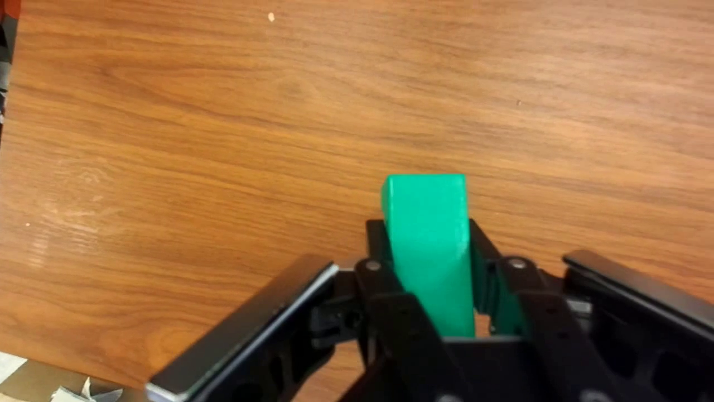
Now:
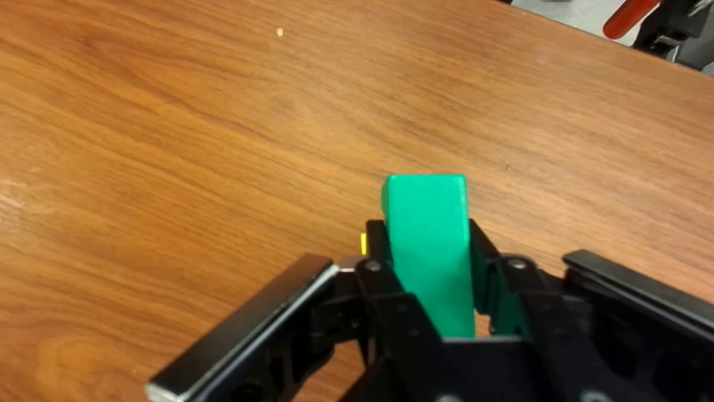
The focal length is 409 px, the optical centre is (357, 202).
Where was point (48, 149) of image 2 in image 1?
[102, 177]
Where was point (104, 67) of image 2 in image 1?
[124, 92]
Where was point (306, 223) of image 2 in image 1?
[337, 196]
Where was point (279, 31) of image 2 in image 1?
[270, 16]
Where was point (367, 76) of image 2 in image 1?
[363, 41]
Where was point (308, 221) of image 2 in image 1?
[338, 194]
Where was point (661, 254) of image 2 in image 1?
[690, 156]
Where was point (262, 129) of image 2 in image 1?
[277, 117]
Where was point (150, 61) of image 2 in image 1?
[162, 77]
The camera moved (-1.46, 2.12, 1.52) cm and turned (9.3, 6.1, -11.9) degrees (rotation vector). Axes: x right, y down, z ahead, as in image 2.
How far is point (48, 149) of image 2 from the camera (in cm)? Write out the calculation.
Match in image 1: (102, 177)
Lens distortion: small
With the camera's turn undone = (102, 177) rotated by (-9.3, -6.1, 11.9) degrees = (44, 183)
Parallax in y = 183 − 149 = 34 px
Pixels from centre = 183 − 202 = -19 px
Depth = (focal length × move down − pixels from centre × move ahead) ÷ parallax = (409 × 2.12 − (-19) × 1.52) ÷ 34 = (867.08 − (-28.88)) ÷ 34 = 895.96 ÷ 34 = 26.4 cm
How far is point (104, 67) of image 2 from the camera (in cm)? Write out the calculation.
Match in image 1: (124, 92)
Lens distortion: small
With the camera's turn undone = (124, 92) rotated by (-9.3, -6.1, 11.9) degrees = (96, 105)
Parallax in y = 105 − 67 = 38 px
Pixels from centre = 105 − 202 = -97 px
Depth = (focal length × move down − pixels from centre × move ahead) ÷ parallax = (409 × 2.12 − (-97) × 1.52) ÷ 38 = (867.08 − (-147.44)) ÷ 38 = 1014.52 ÷ 38 = 26.7 cm
